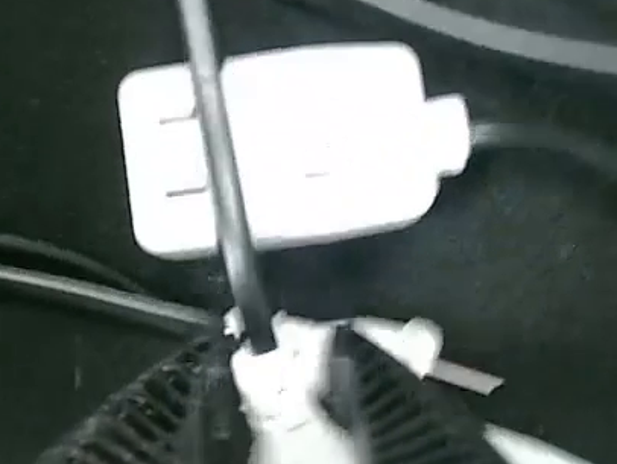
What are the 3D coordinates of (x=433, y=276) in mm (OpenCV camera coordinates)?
(25, 9, 136)

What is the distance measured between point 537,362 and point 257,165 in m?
0.072

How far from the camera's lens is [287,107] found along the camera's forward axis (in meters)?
0.108

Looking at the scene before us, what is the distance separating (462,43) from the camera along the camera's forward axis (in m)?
0.124

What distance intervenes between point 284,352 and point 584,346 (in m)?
0.063

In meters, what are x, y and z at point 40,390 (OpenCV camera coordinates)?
(-0.055, 0.032, 0.139)

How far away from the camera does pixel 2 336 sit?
13.7cm

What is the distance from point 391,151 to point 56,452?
0.066 m

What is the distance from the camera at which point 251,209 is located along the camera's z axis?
11.1cm

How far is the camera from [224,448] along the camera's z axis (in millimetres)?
142

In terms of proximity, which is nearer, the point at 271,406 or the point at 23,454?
the point at 271,406

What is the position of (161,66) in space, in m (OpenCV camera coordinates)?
(-0.027, -0.030, 0.127)

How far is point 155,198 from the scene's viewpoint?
0.358 ft

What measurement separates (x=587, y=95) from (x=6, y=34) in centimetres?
10.6

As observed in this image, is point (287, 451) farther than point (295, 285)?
No

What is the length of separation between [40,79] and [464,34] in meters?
0.077

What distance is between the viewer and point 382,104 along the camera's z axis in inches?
4.32

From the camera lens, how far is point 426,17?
122 millimetres

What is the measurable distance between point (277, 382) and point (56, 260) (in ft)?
0.165

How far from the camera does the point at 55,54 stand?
4.99 inches
